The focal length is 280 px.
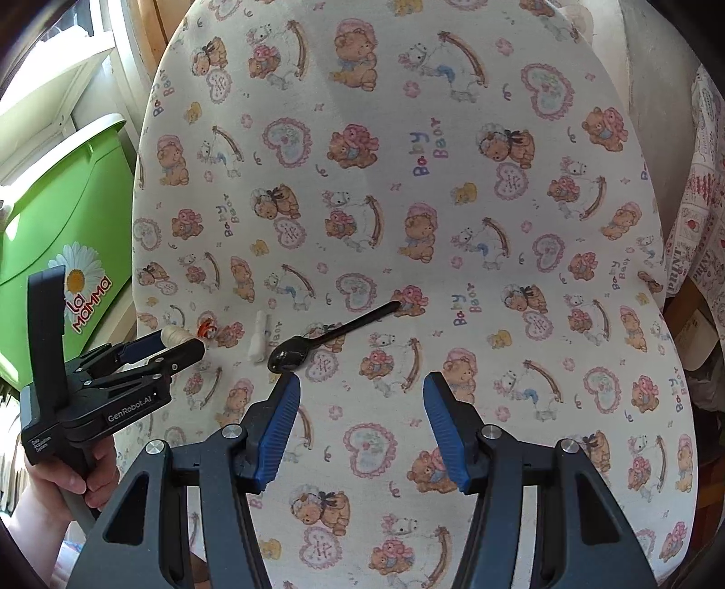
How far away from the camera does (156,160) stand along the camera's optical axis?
158mm

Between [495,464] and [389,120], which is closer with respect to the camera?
[495,464]

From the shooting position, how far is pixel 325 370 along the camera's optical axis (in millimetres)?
199

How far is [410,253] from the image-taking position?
0.674 feet

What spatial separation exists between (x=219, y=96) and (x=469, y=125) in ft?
0.55

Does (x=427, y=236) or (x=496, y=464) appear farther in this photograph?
(x=427, y=236)

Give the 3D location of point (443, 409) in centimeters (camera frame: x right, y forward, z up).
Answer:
(2.9, 9.0, -3.7)

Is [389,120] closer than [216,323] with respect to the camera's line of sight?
Yes

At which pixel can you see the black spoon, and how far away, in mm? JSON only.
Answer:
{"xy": [290, 356], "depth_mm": 204}

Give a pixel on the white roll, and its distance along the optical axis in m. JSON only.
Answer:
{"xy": [259, 341], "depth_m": 0.223}

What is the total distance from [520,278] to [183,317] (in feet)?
1.15

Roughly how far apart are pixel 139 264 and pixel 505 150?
326mm

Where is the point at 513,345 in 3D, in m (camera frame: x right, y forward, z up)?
(0.107, 0.176, -0.029)

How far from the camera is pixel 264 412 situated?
0.284ft

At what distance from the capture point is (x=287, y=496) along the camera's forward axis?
5.48 inches

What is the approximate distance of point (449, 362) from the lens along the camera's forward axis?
18.1 cm

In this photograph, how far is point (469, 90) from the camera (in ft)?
0.38

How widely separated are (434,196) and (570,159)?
0.330 feet

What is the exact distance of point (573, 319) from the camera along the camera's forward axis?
0.17m
